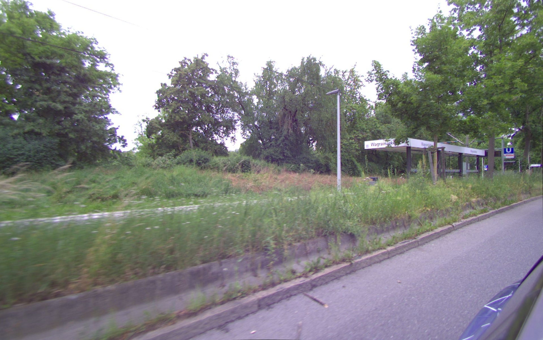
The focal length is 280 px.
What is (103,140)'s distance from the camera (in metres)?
20.5

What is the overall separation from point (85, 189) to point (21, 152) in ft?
16.0

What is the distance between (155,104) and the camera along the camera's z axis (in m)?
27.1

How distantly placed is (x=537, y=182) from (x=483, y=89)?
1316 cm

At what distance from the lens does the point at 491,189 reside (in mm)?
10757

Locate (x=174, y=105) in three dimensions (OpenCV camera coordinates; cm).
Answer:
(-843, -530, 2527)

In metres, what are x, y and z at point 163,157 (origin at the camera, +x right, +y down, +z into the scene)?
(-9.60, -0.81, 25.86)

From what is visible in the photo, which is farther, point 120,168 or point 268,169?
point 268,169

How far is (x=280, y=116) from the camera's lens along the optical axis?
3055 centimetres

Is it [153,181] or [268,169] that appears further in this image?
[268,169]

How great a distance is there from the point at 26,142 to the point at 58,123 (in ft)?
9.96

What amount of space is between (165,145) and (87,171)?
976 centimetres

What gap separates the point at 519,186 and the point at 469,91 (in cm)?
751

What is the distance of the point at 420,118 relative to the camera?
38.0 feet

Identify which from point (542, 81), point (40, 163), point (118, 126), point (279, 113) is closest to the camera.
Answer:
point (542, 81)

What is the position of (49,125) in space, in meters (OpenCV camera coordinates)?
(-13.59, -2.48, 17.47)

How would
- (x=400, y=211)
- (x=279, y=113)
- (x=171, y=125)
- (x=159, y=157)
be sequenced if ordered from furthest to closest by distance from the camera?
1. (x=279, y=113)
2. (x=171, y=125)
3. (x=159, y=157)
4. (x=400, y=211)

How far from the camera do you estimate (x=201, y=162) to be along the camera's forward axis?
874 inches

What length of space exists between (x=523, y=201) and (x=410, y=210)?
981 cm

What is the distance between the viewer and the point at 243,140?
3148 centimetres

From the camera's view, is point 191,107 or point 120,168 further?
point 191,107

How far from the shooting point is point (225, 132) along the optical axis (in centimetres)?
2773

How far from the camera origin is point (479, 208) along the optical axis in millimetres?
8956
